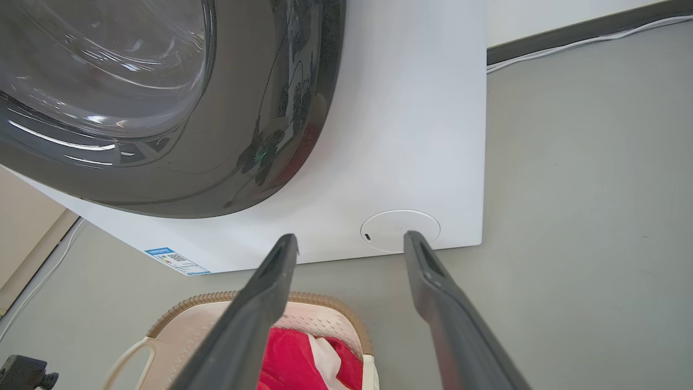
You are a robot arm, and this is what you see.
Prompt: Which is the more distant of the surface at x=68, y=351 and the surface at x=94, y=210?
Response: The surface at x=68, y=351

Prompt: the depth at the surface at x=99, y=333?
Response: About 58.8 cm

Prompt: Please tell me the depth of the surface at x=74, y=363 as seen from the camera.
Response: About 56.0 cm

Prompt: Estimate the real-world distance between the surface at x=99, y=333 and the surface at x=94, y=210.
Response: About 40.2 cm

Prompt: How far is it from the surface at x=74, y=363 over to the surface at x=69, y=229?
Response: About 56.8 cm

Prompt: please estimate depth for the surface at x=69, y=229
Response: About 89.7 cm

